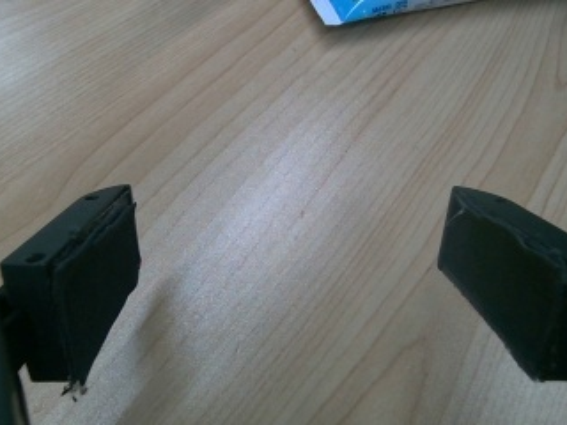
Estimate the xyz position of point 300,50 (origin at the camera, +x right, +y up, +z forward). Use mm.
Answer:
(7, 74, 176)

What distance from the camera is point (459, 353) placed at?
0.390 ft

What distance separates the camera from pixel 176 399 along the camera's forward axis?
0.345ft

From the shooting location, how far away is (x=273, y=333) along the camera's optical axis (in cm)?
11.6

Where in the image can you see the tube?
[387,9]

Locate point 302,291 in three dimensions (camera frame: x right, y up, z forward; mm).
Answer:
(6, -25, 123)

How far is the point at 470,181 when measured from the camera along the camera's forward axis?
15.0cm

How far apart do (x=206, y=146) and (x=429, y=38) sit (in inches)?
4.86

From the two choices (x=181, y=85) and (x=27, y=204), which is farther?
(x=181, y=85)

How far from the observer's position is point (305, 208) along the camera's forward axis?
5.41 inches

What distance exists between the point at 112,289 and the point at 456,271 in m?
0.081

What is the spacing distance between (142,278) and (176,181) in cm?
3.7

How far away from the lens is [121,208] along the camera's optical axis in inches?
3.40

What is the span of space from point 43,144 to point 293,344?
0.116 meters

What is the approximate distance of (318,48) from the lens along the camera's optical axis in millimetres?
177

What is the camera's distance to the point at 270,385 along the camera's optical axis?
10.9 centimetres

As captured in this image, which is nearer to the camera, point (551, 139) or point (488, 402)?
point (488, 402)

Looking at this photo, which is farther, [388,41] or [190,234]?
[388,41]
